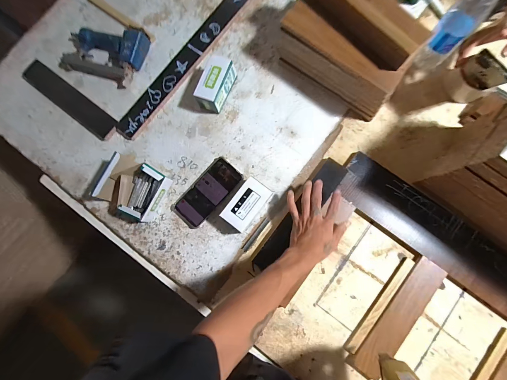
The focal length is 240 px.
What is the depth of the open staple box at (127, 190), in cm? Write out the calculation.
Edges: (102, 172), (162, 208)
Physical span parallel to the image plane ~ 15.8 cm
Span in the image = sqrt((162 - 102)**2 + (208 - 172)**2) = 70 px
Depth = focal length * physical span / span in the image = 240 * 15.8 / 70 = 54.2 cm
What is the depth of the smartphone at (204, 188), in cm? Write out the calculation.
Edges: (232, 166), (182, 219)
Physical span parallel to the image plane ~ 16.9 cm
Span in the image = sqrt((232 - 182)**2 + (219 - 166)**2) = 73 px
Depth = focal length * physical span / span in the image = 240 * 16.9 / 73 = 55.6 cm
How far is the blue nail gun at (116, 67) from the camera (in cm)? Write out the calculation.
Edges: (60, 58), (146, 57)
Physical span parallel to the image plane ~ 21.3 cm
Span in the image = sqrt((146 - 60)**2 + (58 - 57)**2) = 86 px
Depth = focal length * physical span / span in the image = 240 * 21.3 / 86 = 59.4 cm
